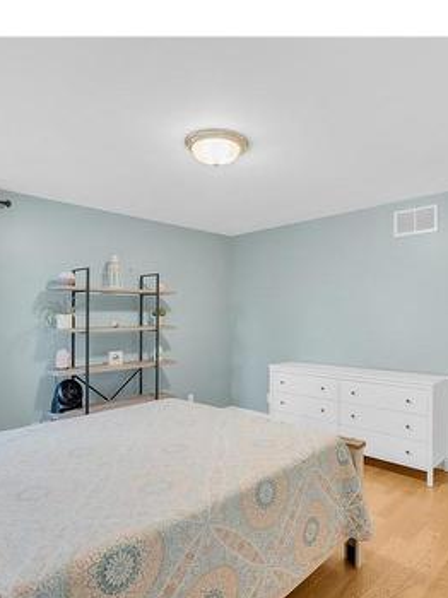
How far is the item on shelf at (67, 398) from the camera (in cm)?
369.1
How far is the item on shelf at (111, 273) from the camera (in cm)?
408.2
